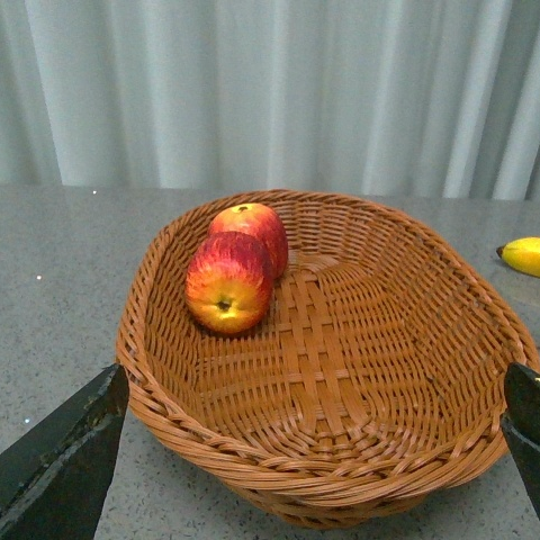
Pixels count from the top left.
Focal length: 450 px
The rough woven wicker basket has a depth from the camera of 28 centimeters.
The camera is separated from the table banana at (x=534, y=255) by 45 centimeters.
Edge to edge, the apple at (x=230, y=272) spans 6 centimeters.
